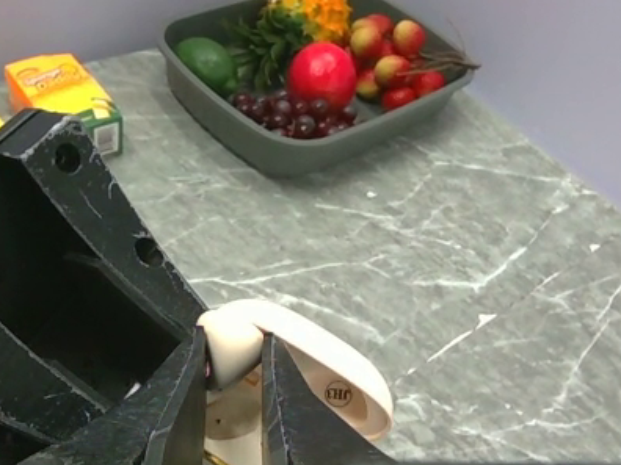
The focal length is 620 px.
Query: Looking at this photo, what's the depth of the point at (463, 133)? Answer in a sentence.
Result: It's roughly 79.6 cm from the lens.
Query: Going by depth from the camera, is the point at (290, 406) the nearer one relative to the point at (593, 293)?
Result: Yes
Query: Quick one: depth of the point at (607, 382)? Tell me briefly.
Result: Approximately 56.9 cm.
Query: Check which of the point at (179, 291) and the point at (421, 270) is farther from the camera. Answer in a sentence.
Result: The point at (421, 270) sits farther back.
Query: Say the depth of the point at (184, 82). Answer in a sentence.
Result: It's 64.7 cm away.
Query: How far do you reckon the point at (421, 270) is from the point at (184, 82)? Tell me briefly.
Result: Best guess: 31.0 cm.
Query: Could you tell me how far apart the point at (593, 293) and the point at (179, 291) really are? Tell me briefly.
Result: About 57.9 cm.
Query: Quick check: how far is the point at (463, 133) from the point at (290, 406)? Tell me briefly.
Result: About 73.8 cm, straight-line.
